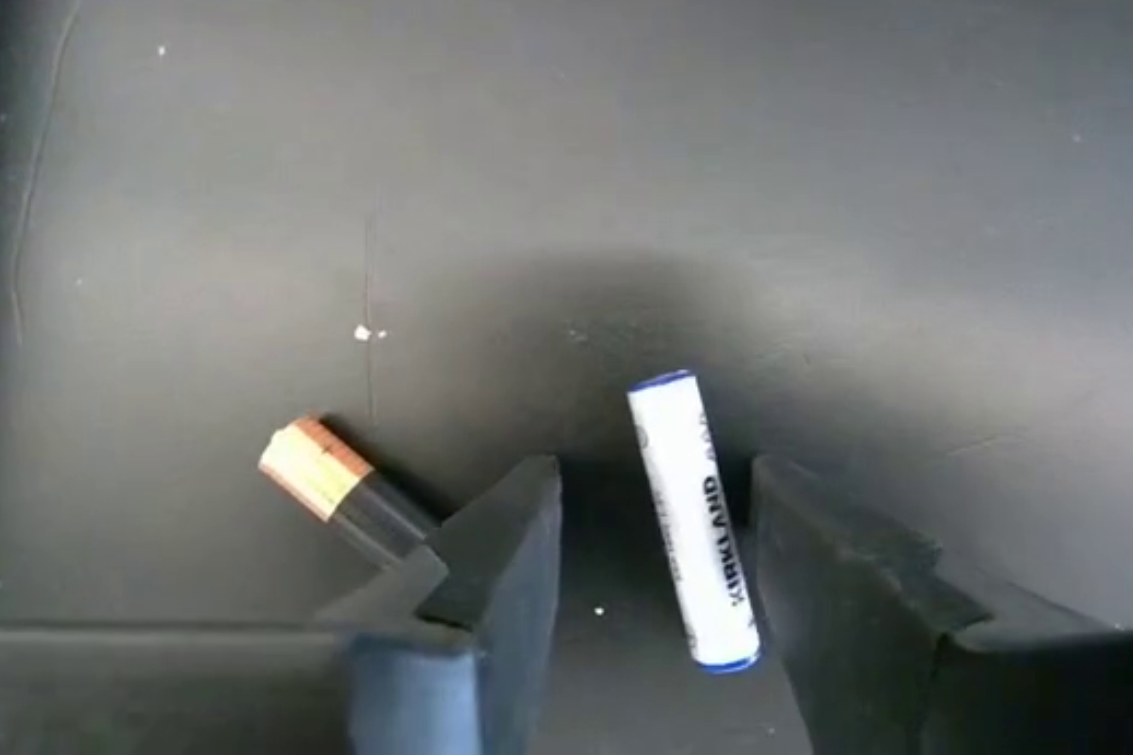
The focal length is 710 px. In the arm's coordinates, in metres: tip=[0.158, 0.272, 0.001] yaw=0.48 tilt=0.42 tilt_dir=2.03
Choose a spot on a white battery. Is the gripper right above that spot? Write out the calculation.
White battery: pixel (692, 521)
Where the gripper would land: (653, 491)
Error right in the picture ≈ 0.006 m
Error up in the picture ≈ -0.004 m
Picture right, in the arm's axes = (cos(yaw), sin(yaw)) = (cos(0.48), sin(0.48)) = (0.887, 0.462)
Picture up, in the arm's axes = (-sin(yaw), cos(yaw)) = (-0.462, 0.887)
Move = error right × picture right + error up × picture up = 0.006 × (0.887, 0.462) + (-0.004) × (-0.462, 0.887) = (0.007, -0.001) m
Goal = tip + move = (0.158, 0.272) + (0.007, -0.001) = (0.165, 0.271) m
Distance to move = √(0.007² + (-0.001)²) = 0.007 m
Lined up (within 0.02 m)? 0.007 < 0.02, so yes
